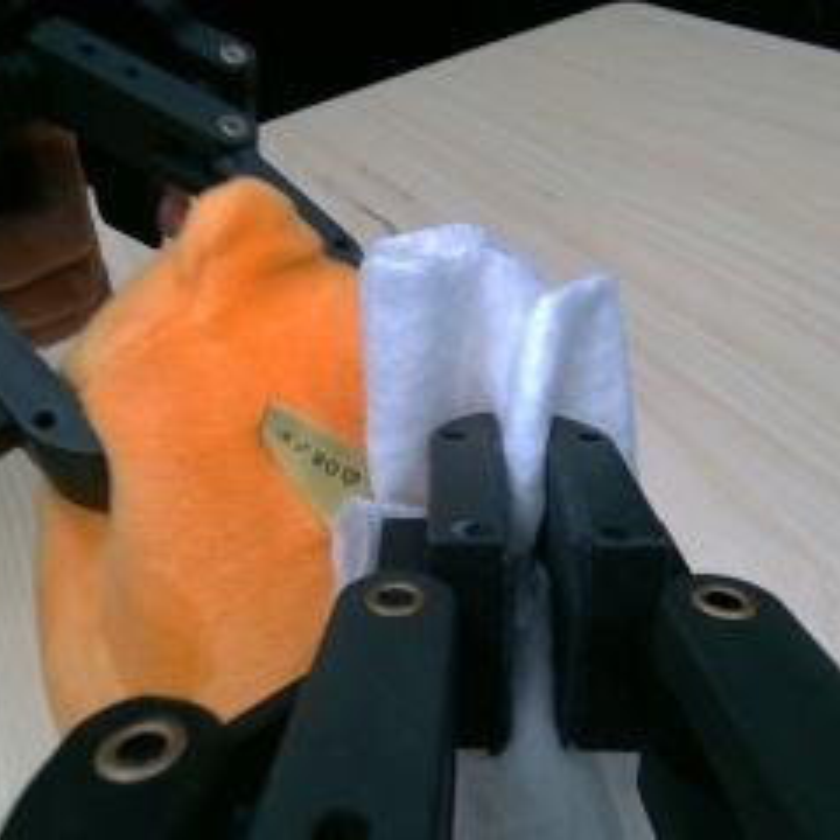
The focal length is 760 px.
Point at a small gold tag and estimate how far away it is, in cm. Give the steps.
Position in the image: (316, 467)
Opposite edges: (287, 477), (336, 438)
Size in pixels = sqrt((336 - 287)^2 + (477 - 438)^2) = 63 px
True size ≈ 1.0 cm
Distance = focal length * true size / size in pixels = 760 * 1.0 / 63 = 12.1 cm
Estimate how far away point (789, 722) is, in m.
0.054
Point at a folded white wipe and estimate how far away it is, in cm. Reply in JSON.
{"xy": [491, 351], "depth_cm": 9.9}
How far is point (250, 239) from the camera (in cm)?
12.9
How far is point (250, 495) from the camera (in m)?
0.116
